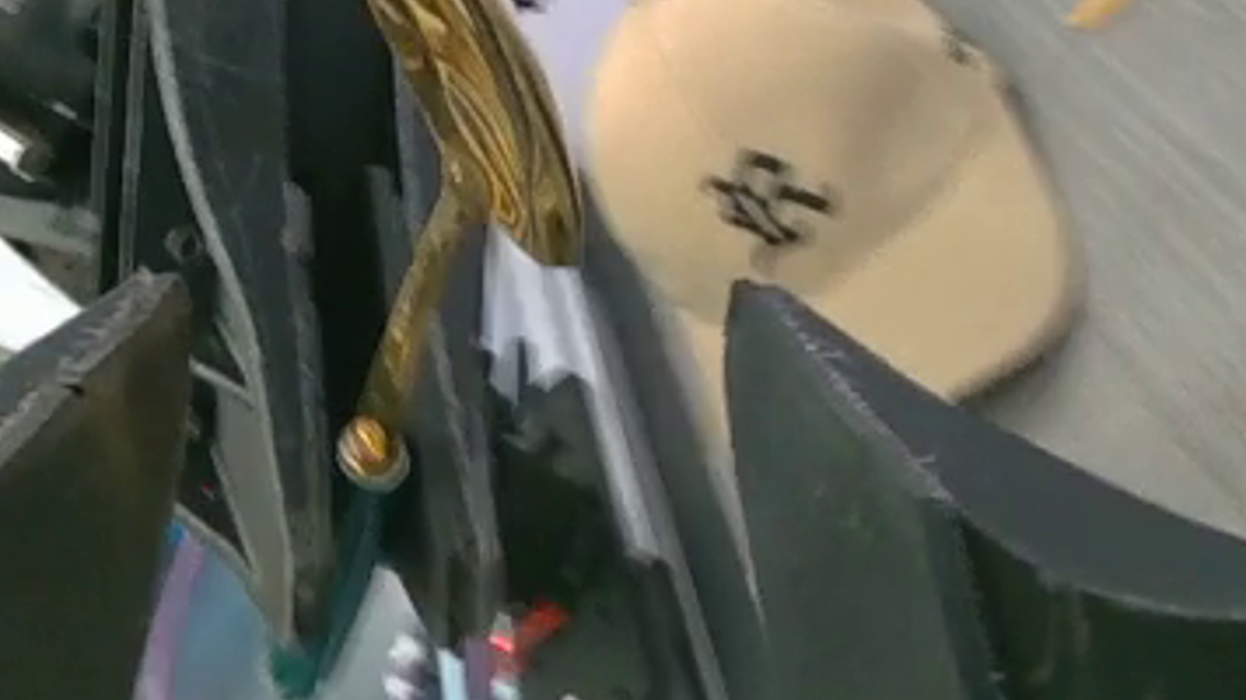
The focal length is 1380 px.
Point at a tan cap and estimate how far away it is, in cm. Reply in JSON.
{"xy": [799, 134], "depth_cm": 54.8}
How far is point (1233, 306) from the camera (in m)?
0.448
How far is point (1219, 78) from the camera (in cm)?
50.4
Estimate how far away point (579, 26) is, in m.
0.833
